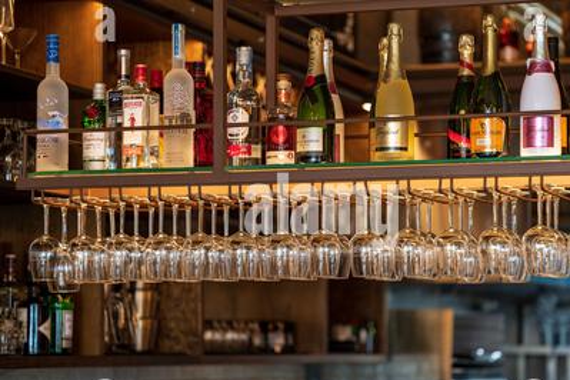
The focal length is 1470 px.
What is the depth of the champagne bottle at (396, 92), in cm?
331.6
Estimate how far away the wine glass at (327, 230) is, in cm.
313.5
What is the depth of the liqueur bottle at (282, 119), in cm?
315.2
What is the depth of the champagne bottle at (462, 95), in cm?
332.3
